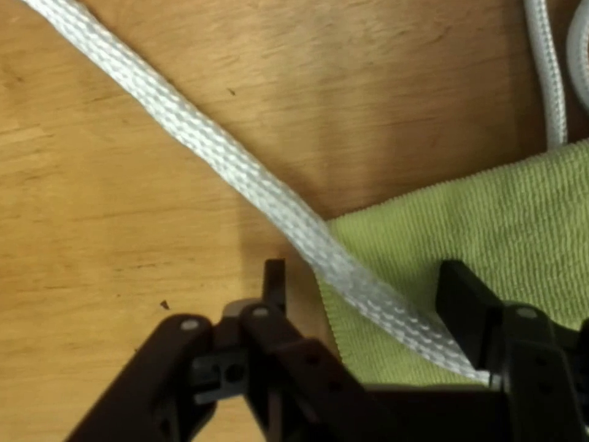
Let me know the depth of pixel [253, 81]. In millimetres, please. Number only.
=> 170
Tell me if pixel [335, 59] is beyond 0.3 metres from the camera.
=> nope
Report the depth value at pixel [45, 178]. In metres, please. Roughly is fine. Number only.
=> 0.19
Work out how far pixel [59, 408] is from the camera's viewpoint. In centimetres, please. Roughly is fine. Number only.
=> 22
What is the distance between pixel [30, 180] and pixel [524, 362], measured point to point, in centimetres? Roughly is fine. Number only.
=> 20
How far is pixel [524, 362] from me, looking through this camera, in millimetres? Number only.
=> 96
